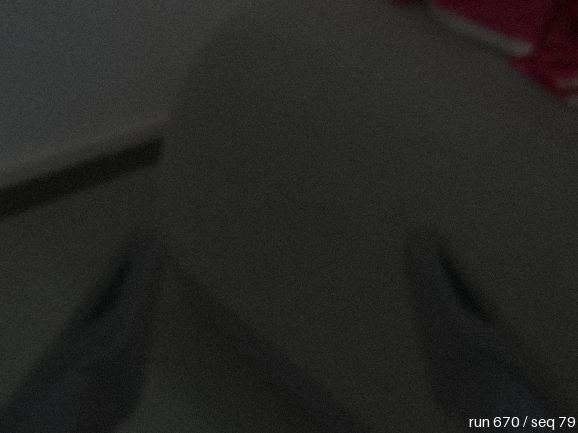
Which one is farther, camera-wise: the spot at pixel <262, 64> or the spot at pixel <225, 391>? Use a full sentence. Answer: Measured from the camera, the farther of the spot at pixel <262, 64> and the spot at pixel <225, 391> is the spot at pixel <225, 391>.
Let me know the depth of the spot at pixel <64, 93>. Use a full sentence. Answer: The camera sees the spot at pixel <64, 93> at a depth of 63.8 centimeters.
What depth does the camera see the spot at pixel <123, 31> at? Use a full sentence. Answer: The distance between the lens and the spot at pixel <123, 31> is 65.3 centimeters.
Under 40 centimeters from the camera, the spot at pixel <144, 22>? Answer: no
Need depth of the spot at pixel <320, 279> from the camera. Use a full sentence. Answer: The camera depth at the spot at pixel <320, 279> is 41.2 centimeters.
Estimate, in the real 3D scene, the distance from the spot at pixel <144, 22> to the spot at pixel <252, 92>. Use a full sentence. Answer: A straight line from the spot at pixel <144, 22> to the spot at pixel <252, 92> would be 31.9 centimeters long.
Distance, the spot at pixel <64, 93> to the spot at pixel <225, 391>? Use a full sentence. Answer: The spot at pixel <225, 391> lies at a distance from the spot at pixel <64, 93> of about 36.3 centimeters.
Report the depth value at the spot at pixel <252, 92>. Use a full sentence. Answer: The z-distance from the camera to the spot at pixel <252, 92> is 41.5 centimeters.
